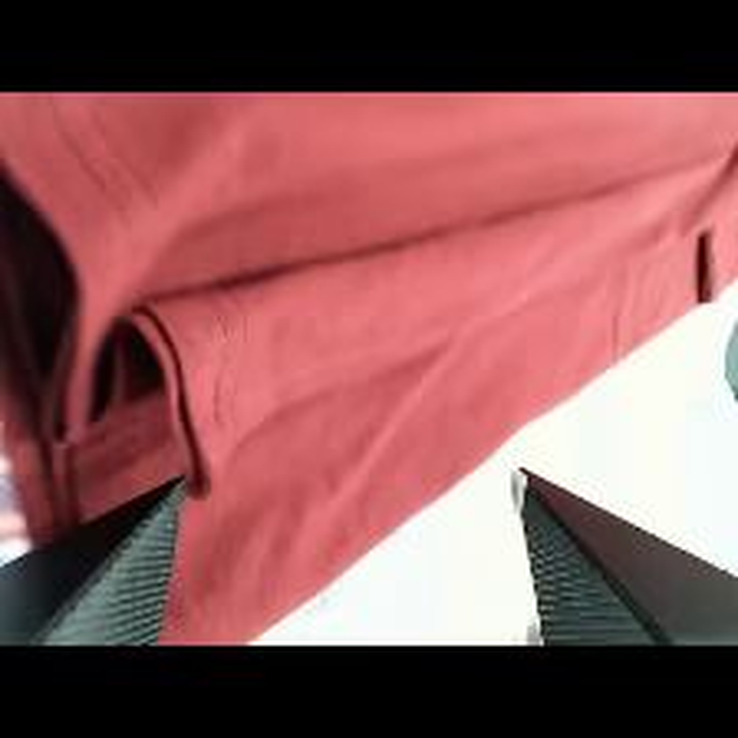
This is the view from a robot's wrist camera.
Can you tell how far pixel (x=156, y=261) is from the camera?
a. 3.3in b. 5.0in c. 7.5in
c
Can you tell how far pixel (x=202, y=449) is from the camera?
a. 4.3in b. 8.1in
b
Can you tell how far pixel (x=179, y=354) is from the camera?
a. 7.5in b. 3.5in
a
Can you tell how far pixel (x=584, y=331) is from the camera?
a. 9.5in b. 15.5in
b
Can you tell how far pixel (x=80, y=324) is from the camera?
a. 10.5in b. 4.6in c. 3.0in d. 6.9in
d
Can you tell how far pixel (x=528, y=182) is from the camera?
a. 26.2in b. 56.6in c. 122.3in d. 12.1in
d
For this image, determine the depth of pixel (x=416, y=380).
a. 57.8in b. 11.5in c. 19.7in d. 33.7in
b
